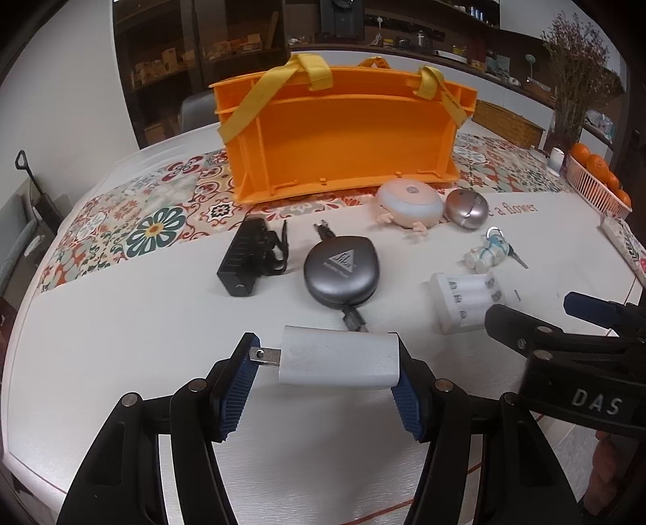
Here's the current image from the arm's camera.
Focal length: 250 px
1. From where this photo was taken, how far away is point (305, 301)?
183 millimeters
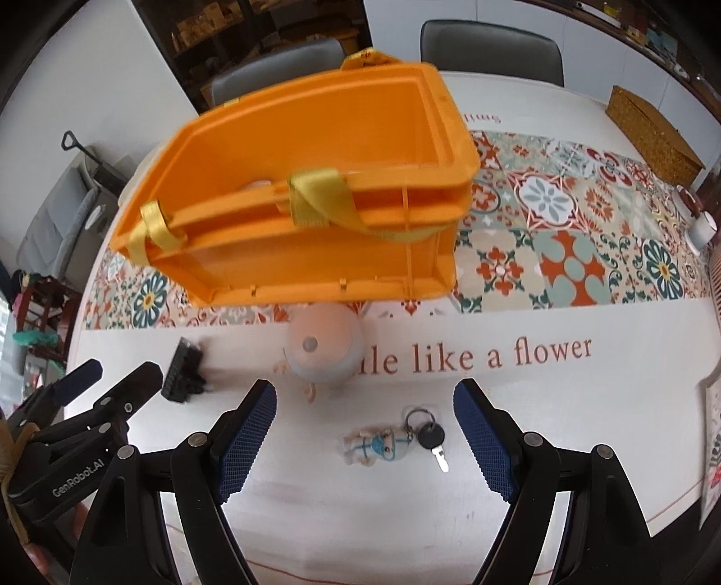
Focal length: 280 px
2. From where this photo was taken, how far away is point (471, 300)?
243 millimeters
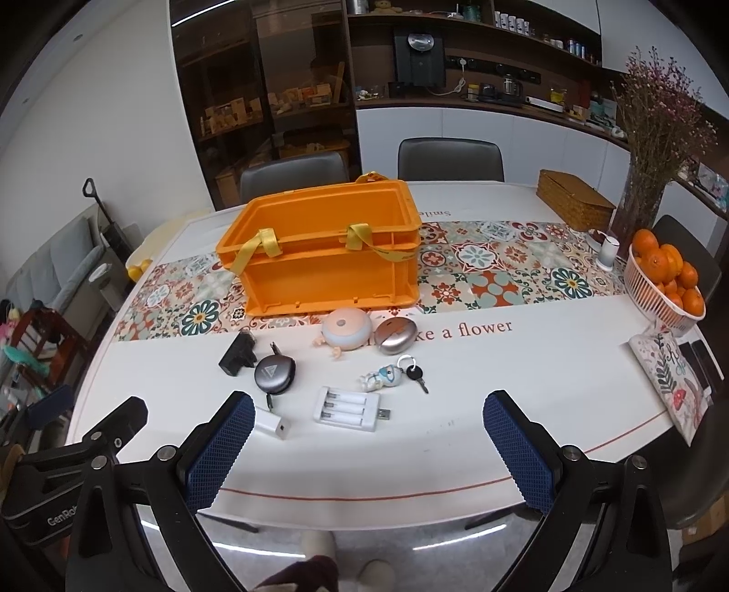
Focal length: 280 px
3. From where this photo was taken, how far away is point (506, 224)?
617 millimeters
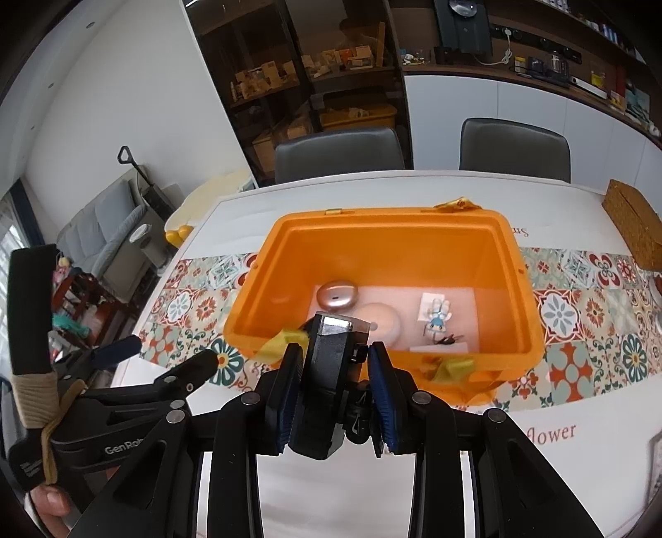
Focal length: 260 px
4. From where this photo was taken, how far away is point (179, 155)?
1486 millimeters
